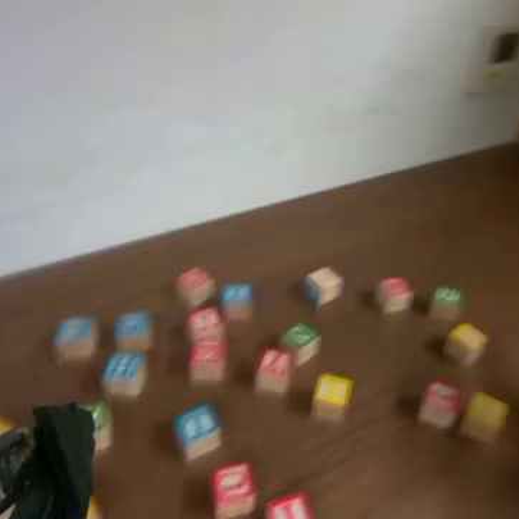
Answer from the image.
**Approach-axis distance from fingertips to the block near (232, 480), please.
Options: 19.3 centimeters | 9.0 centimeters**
19.3 centimeters

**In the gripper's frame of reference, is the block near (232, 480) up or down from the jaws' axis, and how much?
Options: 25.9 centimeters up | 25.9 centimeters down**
25.9 centimeters down

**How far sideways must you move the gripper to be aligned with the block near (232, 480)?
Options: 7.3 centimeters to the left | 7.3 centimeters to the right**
7.3 centimeters to the left

